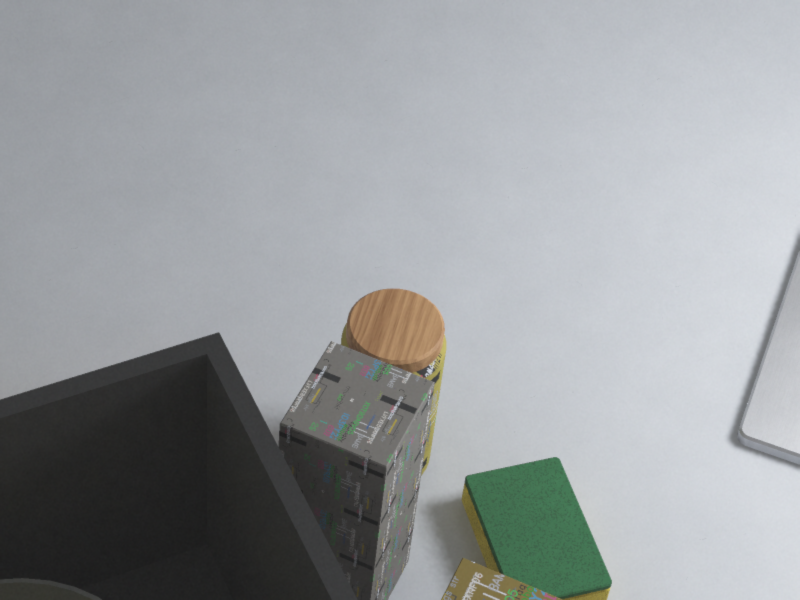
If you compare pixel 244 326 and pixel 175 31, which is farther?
pixel 175 31

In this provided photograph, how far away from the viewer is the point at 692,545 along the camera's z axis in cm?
140.0

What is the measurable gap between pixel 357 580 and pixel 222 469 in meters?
0.117

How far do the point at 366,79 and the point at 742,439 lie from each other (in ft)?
1.559

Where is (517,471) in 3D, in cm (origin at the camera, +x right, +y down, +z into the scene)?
(8.5, 12.4, 139.4)

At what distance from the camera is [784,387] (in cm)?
148.6

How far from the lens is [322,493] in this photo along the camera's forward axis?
3.995 ft

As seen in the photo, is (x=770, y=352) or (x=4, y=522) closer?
(x=4, y=522)

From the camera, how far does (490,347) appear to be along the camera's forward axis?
1.505m

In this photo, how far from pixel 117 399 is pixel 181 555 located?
20.3 cm

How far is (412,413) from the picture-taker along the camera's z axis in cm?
119.5

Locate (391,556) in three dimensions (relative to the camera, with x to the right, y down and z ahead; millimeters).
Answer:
(-6, 173, 1299)

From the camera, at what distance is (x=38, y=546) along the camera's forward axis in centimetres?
127.5

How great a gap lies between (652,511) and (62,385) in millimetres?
471

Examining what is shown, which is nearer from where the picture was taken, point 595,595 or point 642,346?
point 595,595

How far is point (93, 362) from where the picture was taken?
1466 millimetres

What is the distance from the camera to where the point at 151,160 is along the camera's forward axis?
160.6 cm

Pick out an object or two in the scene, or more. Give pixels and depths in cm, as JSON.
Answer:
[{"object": "box", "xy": [360, 461], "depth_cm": 117.5}]
